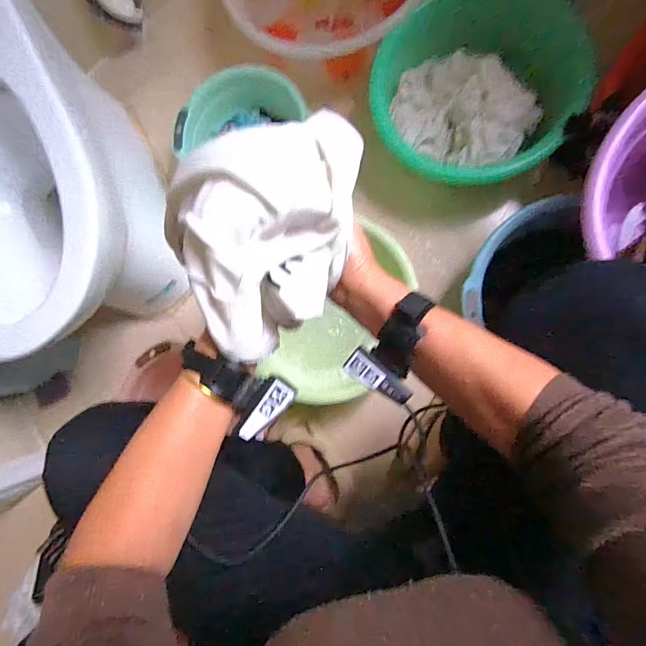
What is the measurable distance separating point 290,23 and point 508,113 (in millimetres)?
462

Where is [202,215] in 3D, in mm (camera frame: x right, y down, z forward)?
(-95, -84, 301)

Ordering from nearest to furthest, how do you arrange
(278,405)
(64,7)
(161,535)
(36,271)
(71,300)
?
(161,535)
(278,405)
(71,300)
(36,271)
(64,7)

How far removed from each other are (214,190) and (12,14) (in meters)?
0.442

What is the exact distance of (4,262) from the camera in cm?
59.7

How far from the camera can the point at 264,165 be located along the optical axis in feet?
0.998

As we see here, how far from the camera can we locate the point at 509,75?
0.634 m

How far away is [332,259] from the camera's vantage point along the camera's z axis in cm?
34.2

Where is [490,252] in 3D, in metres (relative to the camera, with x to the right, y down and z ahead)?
(0.267, -0.113, 0.631)

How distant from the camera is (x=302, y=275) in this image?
1.083 feet

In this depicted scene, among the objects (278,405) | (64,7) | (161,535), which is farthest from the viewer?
(64,7)

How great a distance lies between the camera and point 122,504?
0.288 metres

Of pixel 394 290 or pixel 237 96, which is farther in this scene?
pixel 237 96

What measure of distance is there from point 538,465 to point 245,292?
0.849ft

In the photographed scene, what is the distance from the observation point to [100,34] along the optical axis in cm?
76.3

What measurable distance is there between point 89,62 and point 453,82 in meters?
0.709

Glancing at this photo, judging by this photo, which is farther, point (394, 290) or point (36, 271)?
point (36, 271)

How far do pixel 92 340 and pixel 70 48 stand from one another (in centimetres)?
56.5

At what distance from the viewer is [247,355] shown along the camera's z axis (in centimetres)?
34.6

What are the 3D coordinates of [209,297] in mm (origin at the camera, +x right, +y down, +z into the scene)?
(-96, -21, 319)

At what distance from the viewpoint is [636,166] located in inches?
21.90

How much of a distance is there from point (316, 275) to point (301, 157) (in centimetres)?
9.5

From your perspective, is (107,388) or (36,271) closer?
(36,271)
